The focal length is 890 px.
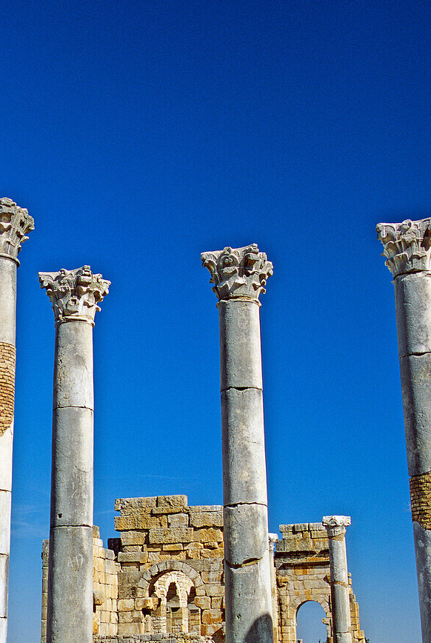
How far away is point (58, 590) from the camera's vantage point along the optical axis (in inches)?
612

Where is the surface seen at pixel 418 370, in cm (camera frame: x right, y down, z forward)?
(331, 79, 1453)

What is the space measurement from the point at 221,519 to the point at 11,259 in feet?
42.6

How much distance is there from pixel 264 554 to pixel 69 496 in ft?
12.2

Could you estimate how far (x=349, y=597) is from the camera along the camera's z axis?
31514 mm

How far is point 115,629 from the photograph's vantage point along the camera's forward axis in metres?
25.0

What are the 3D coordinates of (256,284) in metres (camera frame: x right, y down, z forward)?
(0.77, -0.70, 16.70)

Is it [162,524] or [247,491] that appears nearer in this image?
[247,491]

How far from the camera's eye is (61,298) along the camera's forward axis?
17393 millimetres

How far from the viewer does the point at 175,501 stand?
2568 cm

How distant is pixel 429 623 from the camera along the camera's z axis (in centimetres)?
1337

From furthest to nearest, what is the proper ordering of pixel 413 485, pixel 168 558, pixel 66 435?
pixel 168 558 > pixel 66 435 > pixel 413 485

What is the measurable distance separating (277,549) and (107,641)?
43.4 ft

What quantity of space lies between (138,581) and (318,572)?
11436 mm

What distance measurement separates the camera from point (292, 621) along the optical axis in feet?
113

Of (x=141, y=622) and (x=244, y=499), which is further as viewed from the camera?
(x=141, y=622)

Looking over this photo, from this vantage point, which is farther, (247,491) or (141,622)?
(141,622)

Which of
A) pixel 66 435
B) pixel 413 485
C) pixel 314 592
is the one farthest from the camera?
pixel 314 592

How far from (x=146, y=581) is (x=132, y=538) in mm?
1268

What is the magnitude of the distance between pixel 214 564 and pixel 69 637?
1016 centimetres

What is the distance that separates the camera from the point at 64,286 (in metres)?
17.4

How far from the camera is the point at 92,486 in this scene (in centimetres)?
1662

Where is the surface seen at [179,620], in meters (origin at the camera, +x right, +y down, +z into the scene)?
(-1.01, 8.40, 24.91)
